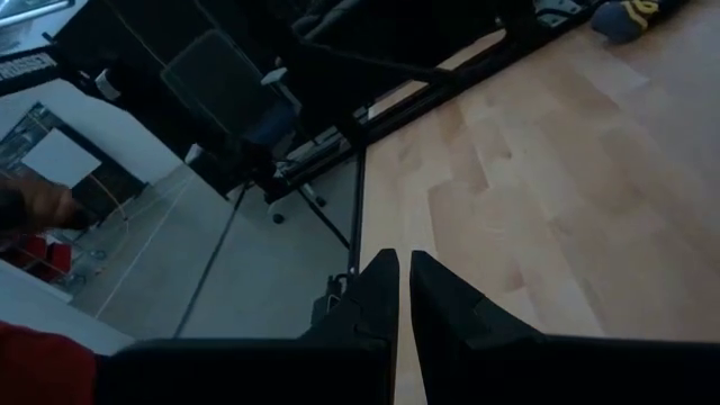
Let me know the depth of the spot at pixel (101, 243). Roughly 4.058 m
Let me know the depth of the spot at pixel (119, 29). Roughly 2.397 m
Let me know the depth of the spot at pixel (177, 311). Roughly 2.530 m
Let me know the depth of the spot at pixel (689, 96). Roughly 0.390 m
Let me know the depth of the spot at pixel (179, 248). Roughly 3.418 m
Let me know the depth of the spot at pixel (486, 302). Roughly 0.070 m
